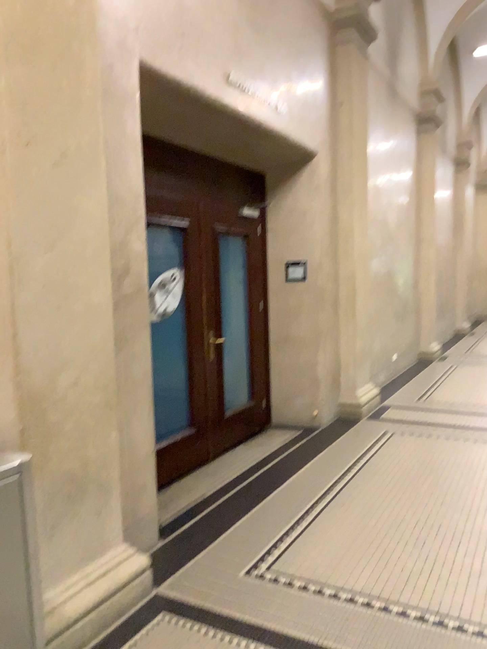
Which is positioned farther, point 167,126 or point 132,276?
point 167,126

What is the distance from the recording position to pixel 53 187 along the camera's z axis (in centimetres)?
222

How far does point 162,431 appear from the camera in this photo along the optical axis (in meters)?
4.09

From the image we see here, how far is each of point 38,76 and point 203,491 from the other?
285 centimetres

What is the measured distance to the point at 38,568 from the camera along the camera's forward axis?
1.75 meters

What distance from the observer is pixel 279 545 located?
3090 mm

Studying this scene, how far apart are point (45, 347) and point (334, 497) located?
7.85 ft

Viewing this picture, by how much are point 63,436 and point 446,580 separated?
1963 mm

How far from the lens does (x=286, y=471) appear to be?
14.0 ft

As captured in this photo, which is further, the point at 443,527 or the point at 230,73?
the point at 230,73

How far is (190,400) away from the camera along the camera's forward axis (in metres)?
4.41

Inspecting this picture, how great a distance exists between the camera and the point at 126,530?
283cm

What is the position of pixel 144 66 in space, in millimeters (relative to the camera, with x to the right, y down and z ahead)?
(-556, -1430, 3021)

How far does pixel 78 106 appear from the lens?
2.35m

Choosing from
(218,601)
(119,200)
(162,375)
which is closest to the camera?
(218,601)

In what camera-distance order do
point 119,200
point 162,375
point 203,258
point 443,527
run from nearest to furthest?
point 119,200
point 443,527
point 162,375
point 203,258

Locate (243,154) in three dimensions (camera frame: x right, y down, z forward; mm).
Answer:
(-9, -1462, 4719)

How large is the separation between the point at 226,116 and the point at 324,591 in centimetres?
310

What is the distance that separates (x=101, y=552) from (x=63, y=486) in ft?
1.41

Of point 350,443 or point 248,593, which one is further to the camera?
point 350,443

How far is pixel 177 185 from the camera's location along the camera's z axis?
4.22 m

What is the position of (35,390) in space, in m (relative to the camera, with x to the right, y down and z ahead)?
(-0.83, 0.27, 2.16)

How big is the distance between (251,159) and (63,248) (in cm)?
300
